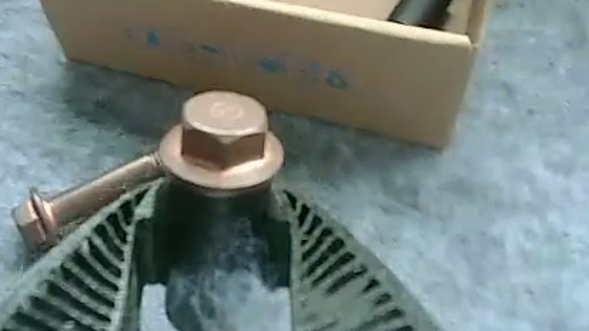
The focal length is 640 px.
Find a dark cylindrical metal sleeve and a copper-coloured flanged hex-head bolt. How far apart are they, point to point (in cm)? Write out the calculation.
Dark cylindrical metal sleeve: pixel (425, 3), depth: about 24.1 cm
Copper-coloured flanged hex-head bolt: pixel (42, 217), depth: about 19.6 cm
Difference in the image plane: about 14.7 cm
Depth difference = 24.1 - 19.6 = 4.5 cm
Total distance = sqrt(difference in the image plane^2 + depth difference^2) = sqrt(14.7^2 + 4.5^2) = 15.4 cm
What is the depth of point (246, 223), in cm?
10.9
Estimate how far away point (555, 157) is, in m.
0.211
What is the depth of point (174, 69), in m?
0.236
